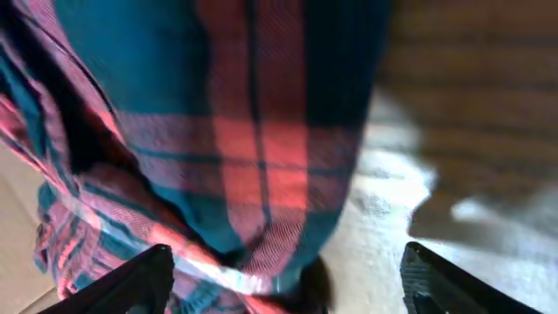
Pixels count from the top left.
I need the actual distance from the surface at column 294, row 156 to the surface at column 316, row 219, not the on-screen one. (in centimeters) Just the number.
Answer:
2.6
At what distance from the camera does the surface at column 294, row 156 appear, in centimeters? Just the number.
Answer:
8.3
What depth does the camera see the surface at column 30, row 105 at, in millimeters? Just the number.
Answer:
105
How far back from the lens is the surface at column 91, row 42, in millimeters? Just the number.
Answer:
86
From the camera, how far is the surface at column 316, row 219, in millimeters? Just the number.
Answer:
95
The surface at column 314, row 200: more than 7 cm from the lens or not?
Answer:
Yes
